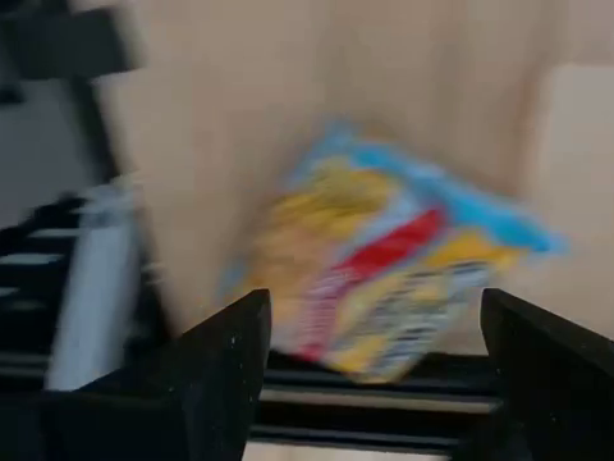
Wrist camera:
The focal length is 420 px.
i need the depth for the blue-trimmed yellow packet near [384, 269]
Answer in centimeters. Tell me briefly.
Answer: Close to 17.4 cm.
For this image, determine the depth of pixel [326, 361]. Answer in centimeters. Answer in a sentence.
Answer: It's roughly 20.6 cm from the lens.
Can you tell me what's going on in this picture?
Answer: A blurry close-up shows a colorful packet with yellow, red and blue on it lying on a light brown surface, with dark gripper fingers at the bottom edge.
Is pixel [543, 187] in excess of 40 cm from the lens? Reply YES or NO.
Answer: NO
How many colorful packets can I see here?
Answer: One.
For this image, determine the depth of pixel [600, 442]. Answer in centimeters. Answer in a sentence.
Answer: The depth is 6.3 cm.
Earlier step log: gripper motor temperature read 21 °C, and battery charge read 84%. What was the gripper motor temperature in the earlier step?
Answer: 21 °C
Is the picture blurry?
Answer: Yes, the picture is quite blurry.
